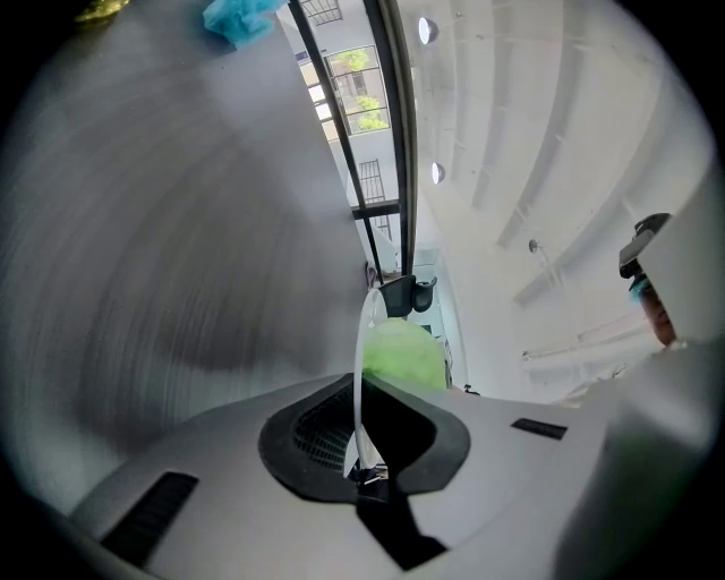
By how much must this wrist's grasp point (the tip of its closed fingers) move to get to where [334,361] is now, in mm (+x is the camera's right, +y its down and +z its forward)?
(-53, 75, 177)

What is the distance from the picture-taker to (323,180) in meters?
0.328

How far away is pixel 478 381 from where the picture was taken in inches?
105.12

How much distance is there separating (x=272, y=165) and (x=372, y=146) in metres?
6.497

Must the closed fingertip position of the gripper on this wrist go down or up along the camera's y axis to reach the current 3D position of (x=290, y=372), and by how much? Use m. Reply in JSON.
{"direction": "down", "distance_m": 0.034}

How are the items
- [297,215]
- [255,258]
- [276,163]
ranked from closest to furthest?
[255,258]
[276,163]
[297,215]

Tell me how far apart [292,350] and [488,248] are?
4.371 metres

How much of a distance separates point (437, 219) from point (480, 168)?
1.609 metres

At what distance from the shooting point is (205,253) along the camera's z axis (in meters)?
0.088

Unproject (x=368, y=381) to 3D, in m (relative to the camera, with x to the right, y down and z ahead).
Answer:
(0.005, 0.055, 0.094)

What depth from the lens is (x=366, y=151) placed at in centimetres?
482.1

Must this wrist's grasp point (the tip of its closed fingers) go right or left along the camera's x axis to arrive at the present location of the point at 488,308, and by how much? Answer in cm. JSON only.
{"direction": "right", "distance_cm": 257.2}

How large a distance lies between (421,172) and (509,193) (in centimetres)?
310.7

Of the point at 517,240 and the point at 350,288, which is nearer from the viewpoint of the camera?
the point at 350,288

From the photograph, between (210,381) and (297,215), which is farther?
(297,215)

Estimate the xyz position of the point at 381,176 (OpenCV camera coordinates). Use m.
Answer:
(0.675, -3.669, 4.944)

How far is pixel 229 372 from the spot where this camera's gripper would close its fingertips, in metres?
0.099

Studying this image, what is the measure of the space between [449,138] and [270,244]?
5678mm

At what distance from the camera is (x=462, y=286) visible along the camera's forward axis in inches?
131.97

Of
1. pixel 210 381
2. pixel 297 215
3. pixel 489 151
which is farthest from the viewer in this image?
pixel 489 151

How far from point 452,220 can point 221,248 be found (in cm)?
480.3

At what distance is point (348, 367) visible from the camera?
0.353m

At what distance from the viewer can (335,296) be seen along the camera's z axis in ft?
1.119

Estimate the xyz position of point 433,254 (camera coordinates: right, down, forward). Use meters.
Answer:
(1.917, -0.919, 4.256)

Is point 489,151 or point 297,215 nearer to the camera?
point 297,215

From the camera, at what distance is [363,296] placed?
2.076ft

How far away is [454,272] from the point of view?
11.519ft
